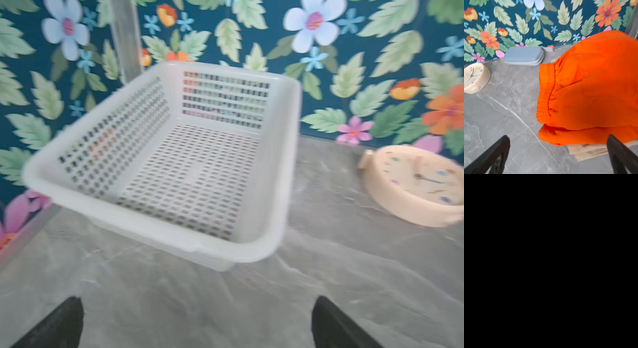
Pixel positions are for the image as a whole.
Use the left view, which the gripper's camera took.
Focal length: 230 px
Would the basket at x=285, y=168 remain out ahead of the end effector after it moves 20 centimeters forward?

No

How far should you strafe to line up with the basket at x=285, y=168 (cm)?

9.2 centimeters right

